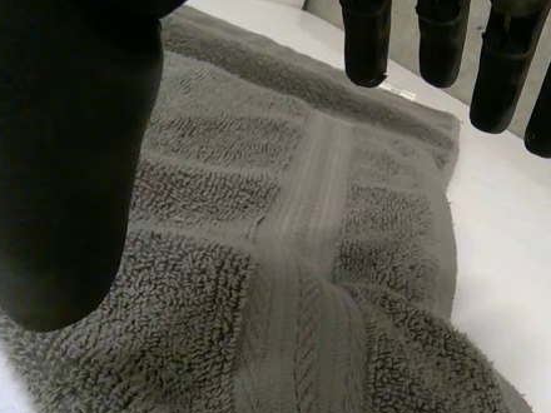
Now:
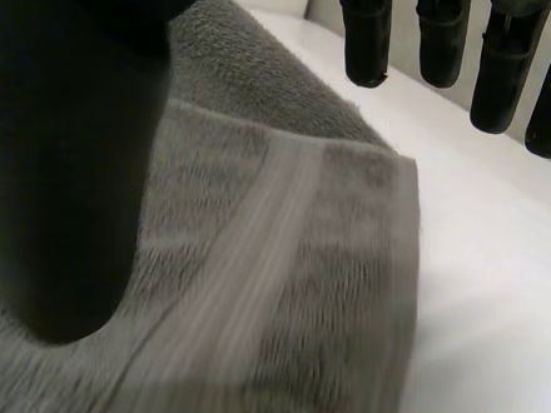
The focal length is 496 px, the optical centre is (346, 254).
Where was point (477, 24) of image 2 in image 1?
[477, 23]
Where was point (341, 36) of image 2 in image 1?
[340, 32]
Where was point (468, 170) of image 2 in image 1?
[472, 149]
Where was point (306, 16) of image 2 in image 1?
[304, 8]
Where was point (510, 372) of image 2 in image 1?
[533, 302]
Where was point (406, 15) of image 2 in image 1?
[404, 10]
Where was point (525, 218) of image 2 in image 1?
[525, 191]
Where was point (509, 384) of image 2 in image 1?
[533, 311]
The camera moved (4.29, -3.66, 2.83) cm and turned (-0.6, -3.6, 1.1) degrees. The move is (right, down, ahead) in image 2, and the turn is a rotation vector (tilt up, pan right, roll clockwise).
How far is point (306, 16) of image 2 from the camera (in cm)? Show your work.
In image 1: (304, 8)
Lens distortion: small
With the camera's turn undone = (304, 8) rotated by (0.6, 3.6, -1.1) degrees = (330, 3)
Parallax in x = 330 - 306 = 24 px
Pixels from centre = 330 - 346 = -16 px
Depth = (focal length * move right - pixels from centre * move ahead) / parallax = (496 * 4.29 - (-16) * 2.83) / 24 = (2127.84 - (-45.28)) / 24 = 2173.12 / 24 = 90.5 cm
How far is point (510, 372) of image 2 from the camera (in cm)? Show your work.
In image 1: (533, 302)
Lens distortion: small
With the camera's turn undone = (533, 302) rotated by (0.6, 3.6, -1.1) degrees = (570, 294)
Parallax in y = 294 - 372 = -78 px
Pixels from centre = 294 - 254 = 40 px
Depth = (focal length * move down - pixels from centre * move ahead) / parallax = (496 * (-3.66) - 40 * 2.83) / (-78) = (-1815.36 - 113.2) / (-78) = -1928.56 / (-78) = 24.7 cm
